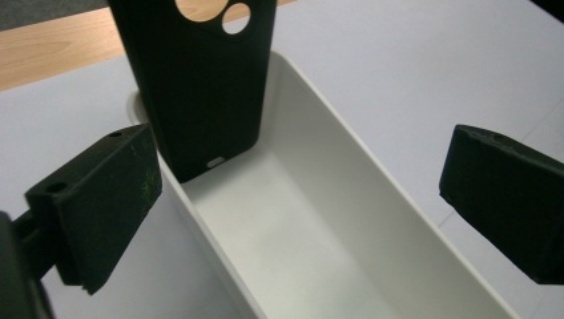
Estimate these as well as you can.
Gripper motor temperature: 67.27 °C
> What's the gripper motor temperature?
67.27 °C
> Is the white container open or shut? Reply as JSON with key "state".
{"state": "open"}
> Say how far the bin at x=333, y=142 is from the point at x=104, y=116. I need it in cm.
Roughly 19 cm in a straight line.
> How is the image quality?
Slightly soft and grainy
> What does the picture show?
A dark, flat object with round holes stands in one end of a long white container on a pale surface, with black gripper fingers on either side.
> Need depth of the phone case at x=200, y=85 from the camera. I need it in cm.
I'd say 16 cm.
